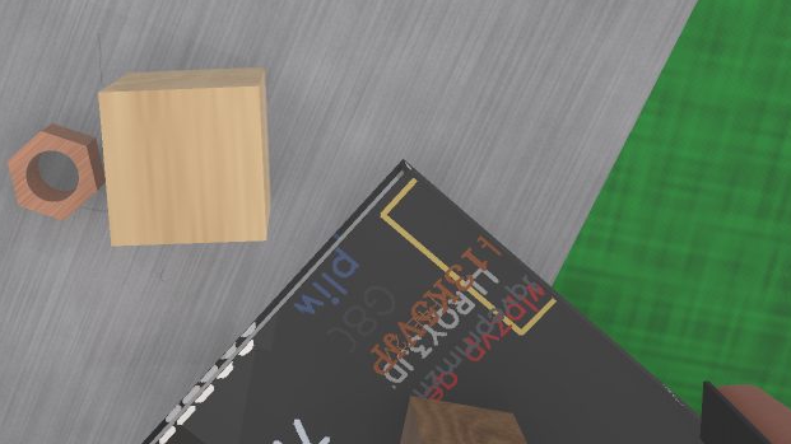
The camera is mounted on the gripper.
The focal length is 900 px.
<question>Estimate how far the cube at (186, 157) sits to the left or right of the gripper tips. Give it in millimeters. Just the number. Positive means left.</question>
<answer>30</answer>
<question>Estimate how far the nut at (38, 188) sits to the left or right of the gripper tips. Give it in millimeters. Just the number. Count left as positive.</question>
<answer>83</answer>
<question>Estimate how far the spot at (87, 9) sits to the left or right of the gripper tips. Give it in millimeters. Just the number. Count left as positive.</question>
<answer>67</answer>
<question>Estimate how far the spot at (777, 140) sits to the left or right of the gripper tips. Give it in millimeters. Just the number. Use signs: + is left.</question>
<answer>-156</answer>
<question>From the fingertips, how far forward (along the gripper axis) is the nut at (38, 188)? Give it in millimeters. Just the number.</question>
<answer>183</answer>
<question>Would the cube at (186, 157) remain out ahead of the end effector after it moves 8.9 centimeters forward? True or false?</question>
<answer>true</answer>
